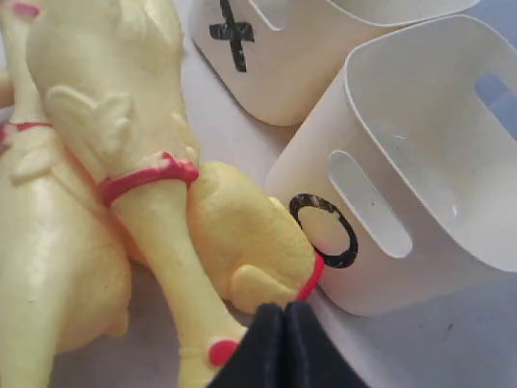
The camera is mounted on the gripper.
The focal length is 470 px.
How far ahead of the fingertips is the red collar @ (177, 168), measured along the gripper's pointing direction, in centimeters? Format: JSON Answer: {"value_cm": 13.9}
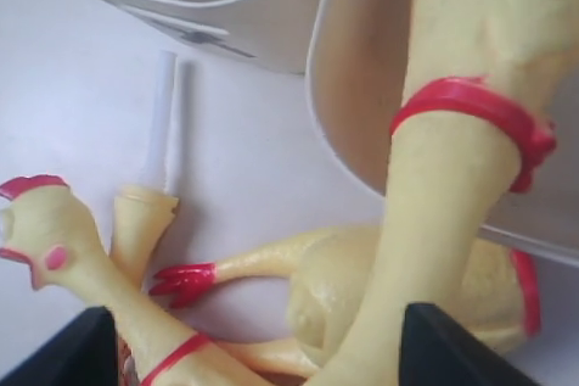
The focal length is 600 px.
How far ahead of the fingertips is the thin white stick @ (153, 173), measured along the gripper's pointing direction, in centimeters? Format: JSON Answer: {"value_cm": 28.7}
